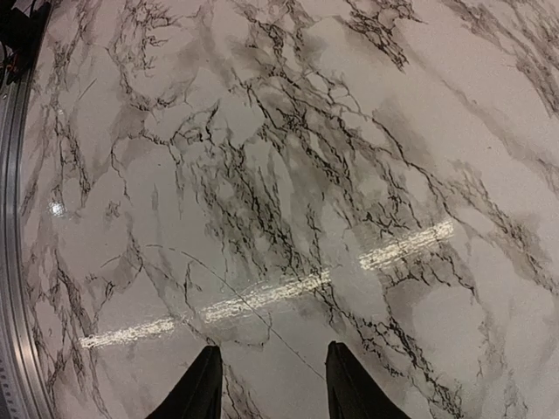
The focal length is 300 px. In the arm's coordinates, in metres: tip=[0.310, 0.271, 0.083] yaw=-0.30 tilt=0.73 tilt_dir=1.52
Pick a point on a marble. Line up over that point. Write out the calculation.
Marble: pixel (265, 179)
Going straight down, the gripper lands at: (301, 328)
Gap right in the image ~ -0.020 m
Gap up in the image ~ 0.090 m
Image right, in the arm's axes = (cos(yaw), sin(yaw)) = (cos(-0.30), sin(-0.30)) = (0.955, -0.296)
Image up, in the arm's axes = (-sin(yaw), cos(yaw)) = (0.296, 0.955)
Move = gap right * image right + gap up * image up = -0.020 * (0.955, -0.296) + 0.090 * (0.296, 0.955) = (0.008, 0.092) m
New position = tip + move = (0.310, 0.271) + (0.008, 0.092) = (0.318, 0.363) m
Length of the move = sqrt(0.008**2 + 0.092**2) = 0.092 m
Lined up already (within 0.02 m)? 0.092 >= 0.02, so no
